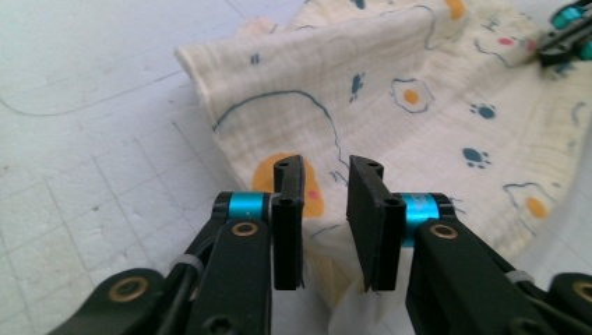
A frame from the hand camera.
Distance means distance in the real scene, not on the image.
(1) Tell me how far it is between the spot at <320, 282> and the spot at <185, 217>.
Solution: The distance from the spot at <320, 282> to the spot at <185, 217> is 6.5 centimetres.
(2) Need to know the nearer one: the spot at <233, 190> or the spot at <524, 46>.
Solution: In the comparison between the spot at <233, 190> and the spot at <524, 46>, the closer to the camera is the spot at <233, 190>.
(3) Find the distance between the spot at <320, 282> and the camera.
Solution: As far as I can tell, the spot at <320, 282> is 10.1 centimetres from the camera.
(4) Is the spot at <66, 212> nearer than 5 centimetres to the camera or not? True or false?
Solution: false
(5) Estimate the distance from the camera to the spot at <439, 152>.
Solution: The picture puts the spot at <439, 152> at a depth of 16.6 centimetres.
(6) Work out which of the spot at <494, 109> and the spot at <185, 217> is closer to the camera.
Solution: The spot at <494, 109> and the spot at <185, 217> differ in depth, and the closer of them is the spot at <185, 217>.
